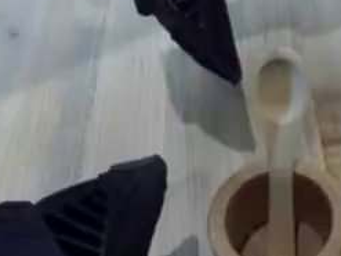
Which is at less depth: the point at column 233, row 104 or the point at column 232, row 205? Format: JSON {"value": "point at column 232, row 205"}
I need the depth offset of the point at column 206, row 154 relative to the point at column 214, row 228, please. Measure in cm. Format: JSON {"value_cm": 9.0}
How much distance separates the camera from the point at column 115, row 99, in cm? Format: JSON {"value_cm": 33.1}
